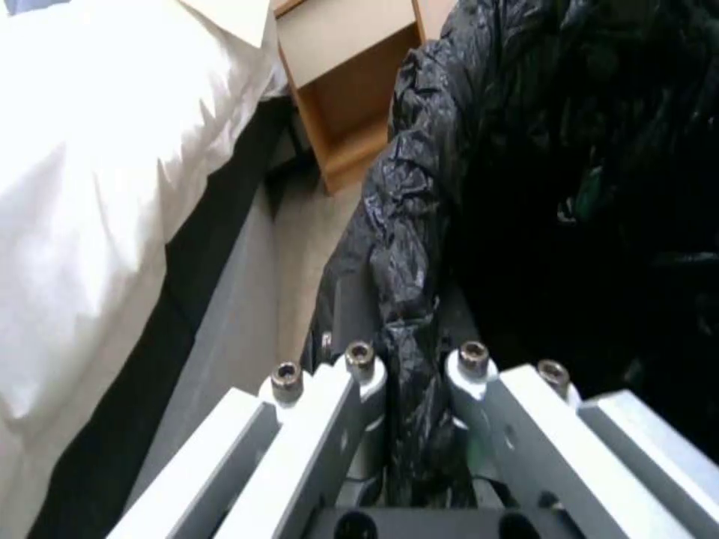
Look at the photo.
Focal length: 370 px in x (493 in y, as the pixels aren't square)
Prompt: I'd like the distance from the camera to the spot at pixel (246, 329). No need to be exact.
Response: 65 cm

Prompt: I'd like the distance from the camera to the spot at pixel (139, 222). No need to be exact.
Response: 38 cm

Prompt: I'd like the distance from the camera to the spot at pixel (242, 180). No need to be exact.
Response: 81 cm

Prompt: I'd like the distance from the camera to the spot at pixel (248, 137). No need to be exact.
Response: 89 cm

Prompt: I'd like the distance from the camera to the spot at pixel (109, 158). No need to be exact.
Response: 37 cm

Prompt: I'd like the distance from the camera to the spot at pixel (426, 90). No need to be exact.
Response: 12 cm

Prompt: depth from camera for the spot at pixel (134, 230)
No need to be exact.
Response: 37 cm

